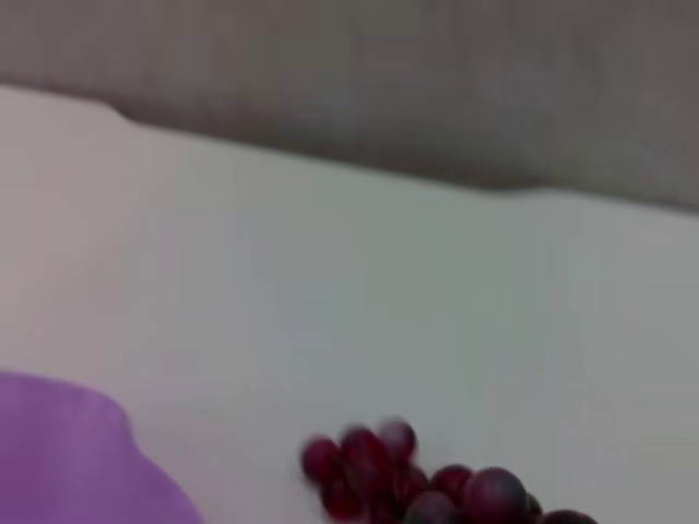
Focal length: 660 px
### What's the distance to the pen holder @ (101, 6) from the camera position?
I can't tell, because I don't see any pen holder.

### Give an estimate of the distance between pixel (258, 408) and the grape @ (405, 480).
Close to 0.091 meters.

### How far from pixel (445, 157) is pixel (487, 92)?
0.064 meters or so.

### what's the gap in depth from pixel (454, 284) to pixel (327, 74)
About 0.082 meters further away.

